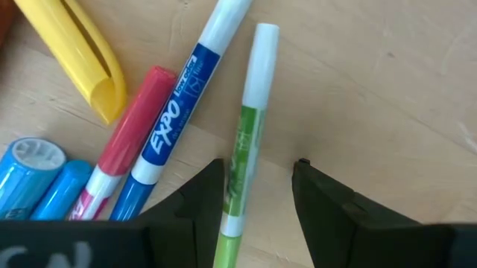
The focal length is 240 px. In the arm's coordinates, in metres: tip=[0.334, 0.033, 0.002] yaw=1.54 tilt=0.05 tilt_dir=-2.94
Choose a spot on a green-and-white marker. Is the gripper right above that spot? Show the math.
Green-and-white marker: pixel (261, 71)
Spot straight below the gripper: (262, 171)
Error right in the picture ≈ -0.003 m
Error up in the picture ≈ 0.046 m
Picture right, in the arm's axes = (cos(yaw), sin(yaw)) = (cos(1.54), sin(1.54)) = (0.031, 1.000)
Picture up, in the arm's axes = (-sin(yaw), cos(yaw)) = (-1.000, 0.031)
Move = error right * picture right + error up * picture up = -0.003 * (0.031, 1.000) + 0.046 * (-1.000, 0.031) = (-0.046, -0.002) m
Target = tip + move = (0.334, 0.033) + (-0.046, -0.002) = (0.288, 0.031) m
Distance to move = sqrt((-0.046)^2 + (-0.002)^2) = 0.046 m
Lined up (within 0.02 m)? 0.046 >= 0.02, so no
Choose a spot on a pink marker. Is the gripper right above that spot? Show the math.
Pink marker: pixel (118, 157)
Spot straight below the gripper: (262, 171)
Error right in the picture ≈ -0.060 m
Error up in the picture ≈ 0.012 m
Picture right, in the arm's axes = (cos(yaw), sin(yaw)) = (cos(1.54), sin(1.54)) = (0.031, 1.000)
Picture up, in the arm's axes = (-sin(yaw), cos(yaw)) = (-1.000, 0.031)
Move = error right * picture right + error up * picture up = -0.060 * (0.031, 1.000) + 0.012 * (-1.000, 0.031) = (-0.014, -0.060) m
Target = tip + move = (0.334, 0.033) + (-0.014, -0.060) = (0.320, -0.027) m
Distance to move = sqrt((-0.014)^2 + (-0.060)^2) = 0.062 m
Lined up (within 0.02 m)? 0.062 >= 0.02, so no
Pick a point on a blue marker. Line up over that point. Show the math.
Blue marker: pixel (197, 74)
Spot straight below the gripper: (262, 171)
Error right in the picture ≈ -0.026 m
Error up in the picture ≈ 0.045 m
Picture right, in the arm's axes = (cos(yaw), sin(yaw)) = (cos(1.54), sin(1.54)) = (0.031, 1.000)
Picture up, in the arm's axes = (-sin(yaw), cos(yaw)) = (-1.000, 0.031)
Move = error right * picture right + error up * picture up = -0.026 * (0.031, 1.000) + 0.045 * (-1.000, 0.031) = (-0.046, -0.025) m
Target = tip + move = (0.334, 0.033) + (-0.046, -0.025) = (0.288, 0.008) m
Distance to move = sqrt((-0.046)^2 + (-0.025)^2) = 0.052 m
Lined up before moving (within 0.02 m)? 0.052 >= 0.02, so no
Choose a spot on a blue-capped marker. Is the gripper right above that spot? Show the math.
Blue-capped marker: pixel (52, 209)
Spot straight below the gripper: (262, 171)
Error right in the picture ≈ -0.090 m
Error up in the picture ≈ -0.010 m
Picture right, in the arm's axes = (cos(yaw), sin(yaw)) = (cos(1.54), sin(1.54)) = (0.031, 1.000)
Picture up, in the arm's axes = (-sin(yaw), cos(yaw)) = (-1.000, 0.031)
Move = error right * picture right + error up * picture up = -0.090 * (0.031, 1.000) + (-0.010) * (-1.000, 0.031) = (0.007, -0.090) m
Target = tip + move = (0.334, 0.033) + (0.007, -0.090) = (0.341, -0.057) m
Distance to move = sqrt(0.007^2 + (-0.090)^2) = 0.090 m
Lined up (within 0.02 m)? 0.090 >= 0.02, so no
